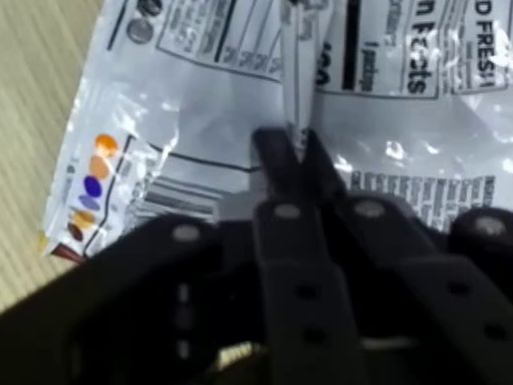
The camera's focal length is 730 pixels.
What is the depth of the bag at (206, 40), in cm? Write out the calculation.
Real span ≈ 4.3 cm
Opposite edges: (102, 11), (281, 62)
Span in pixels = √((281 - 102)² + (62 - 11)²) = 186 px
Distance from the camera = focal length × real span / span in pixels = 730 × 4.3 / 186 = 16.9 cm
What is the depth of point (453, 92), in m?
0.16
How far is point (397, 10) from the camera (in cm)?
16.0
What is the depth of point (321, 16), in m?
0.16
